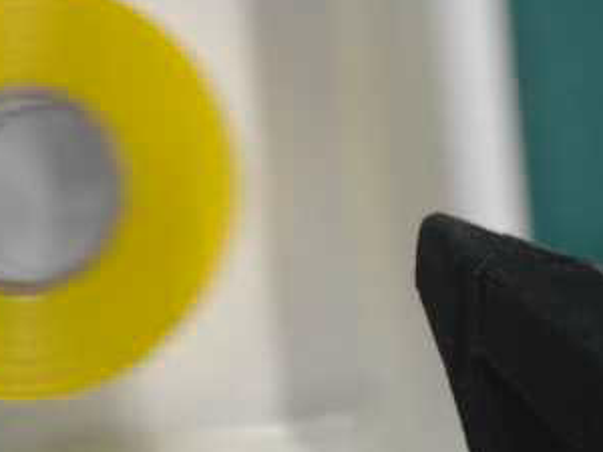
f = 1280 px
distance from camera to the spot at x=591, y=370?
109 mm.

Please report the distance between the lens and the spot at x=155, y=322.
218 mm.

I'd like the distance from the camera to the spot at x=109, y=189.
233 mm.

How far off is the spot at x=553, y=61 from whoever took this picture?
239 mm.

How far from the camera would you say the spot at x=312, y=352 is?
236 mm.

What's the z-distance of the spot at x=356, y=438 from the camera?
230 mm.

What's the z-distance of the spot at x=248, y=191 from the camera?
236 mm.

